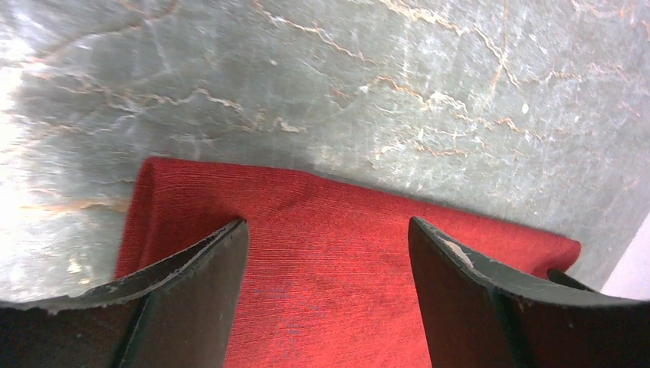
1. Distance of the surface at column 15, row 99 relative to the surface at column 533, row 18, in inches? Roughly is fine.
Roughly 10 inches.
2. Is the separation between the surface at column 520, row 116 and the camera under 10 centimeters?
No.
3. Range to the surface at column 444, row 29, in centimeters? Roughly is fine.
Roughly 18 centimeters.
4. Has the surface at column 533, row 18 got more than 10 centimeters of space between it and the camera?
Yes.
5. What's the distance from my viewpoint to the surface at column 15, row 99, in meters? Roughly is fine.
Roughly 0.10 meters.
